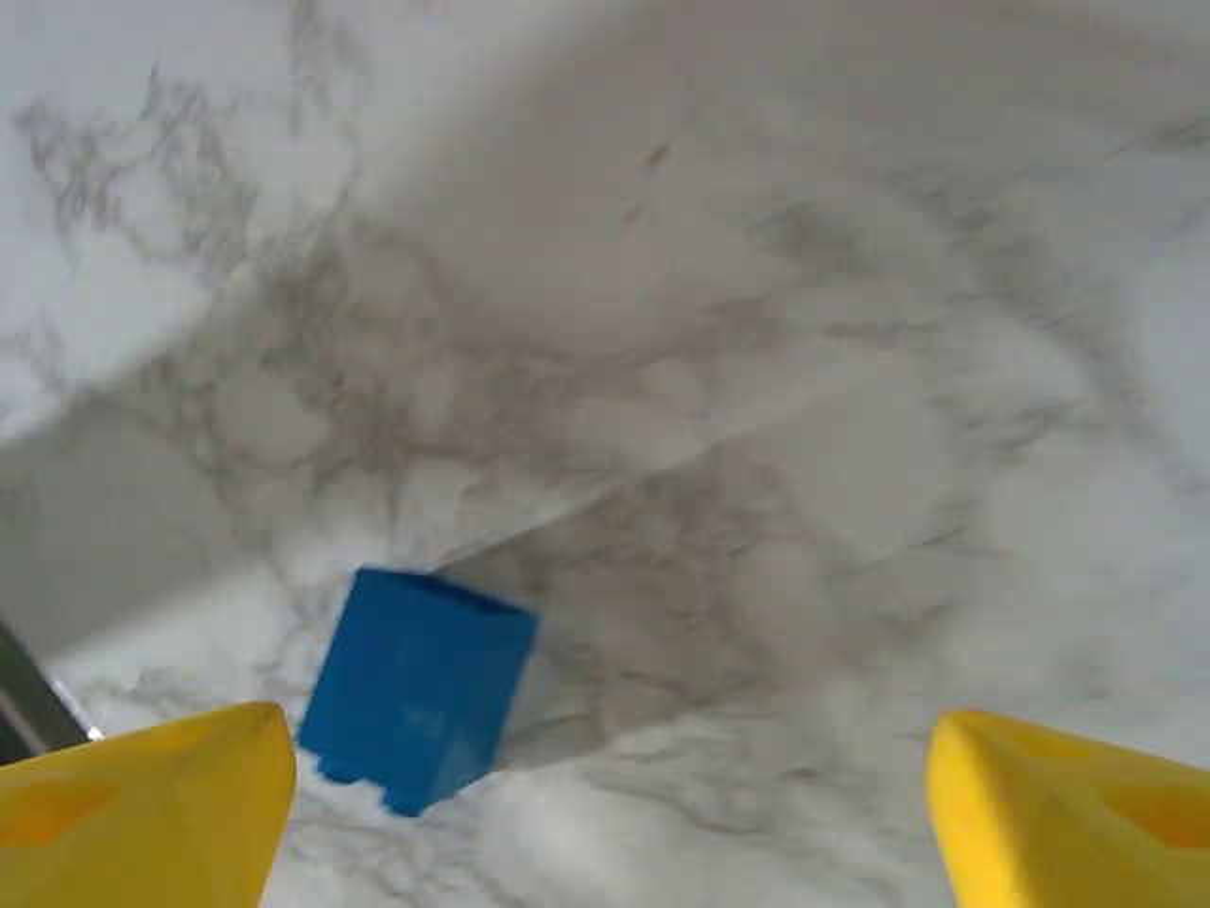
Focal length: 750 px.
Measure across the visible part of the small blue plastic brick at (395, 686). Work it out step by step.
True span ≈ 4.0 cm
Opposite edges: (326, 661), (501, 726)
Span in pixels = sqrt((501 - 326)^2 + (726 - 661)^2) = 187 px
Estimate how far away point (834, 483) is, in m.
0.164
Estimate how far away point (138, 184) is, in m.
0.232
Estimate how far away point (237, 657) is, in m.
0.191
